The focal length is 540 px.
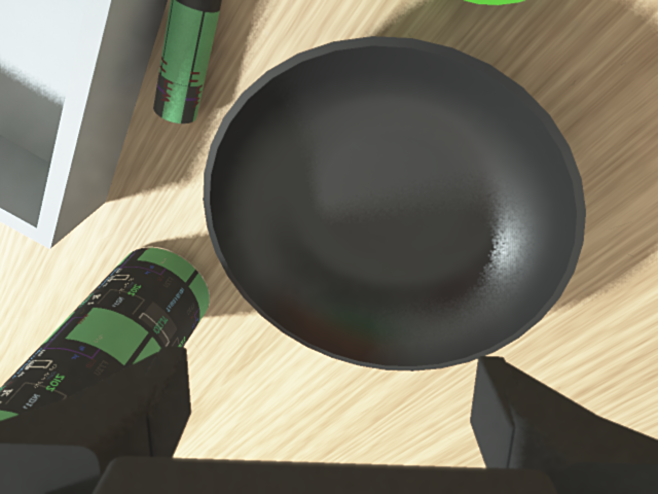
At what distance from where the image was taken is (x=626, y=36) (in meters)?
0.188

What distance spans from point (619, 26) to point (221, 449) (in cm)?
34.1

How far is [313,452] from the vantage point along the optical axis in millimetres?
357

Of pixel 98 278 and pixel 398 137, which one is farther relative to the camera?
pixel 98 278

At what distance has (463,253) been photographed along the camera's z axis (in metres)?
0.244

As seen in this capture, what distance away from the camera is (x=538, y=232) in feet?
0.706

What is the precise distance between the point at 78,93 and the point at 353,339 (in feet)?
0.516

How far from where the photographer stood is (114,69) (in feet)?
0.674

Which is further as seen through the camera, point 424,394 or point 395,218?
point 424,394

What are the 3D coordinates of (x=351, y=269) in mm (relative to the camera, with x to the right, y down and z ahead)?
(11, 11, 262)

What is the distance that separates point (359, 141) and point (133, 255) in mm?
136

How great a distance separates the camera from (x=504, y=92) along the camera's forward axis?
18.0 cm

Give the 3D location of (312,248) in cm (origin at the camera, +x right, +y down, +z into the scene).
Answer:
(-0.8, 0.1, 25.9)

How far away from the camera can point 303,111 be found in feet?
0.712

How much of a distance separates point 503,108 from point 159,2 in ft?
0.453

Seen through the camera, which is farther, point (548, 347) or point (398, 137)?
point (548, 347)

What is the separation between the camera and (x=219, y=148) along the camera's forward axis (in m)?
0.210

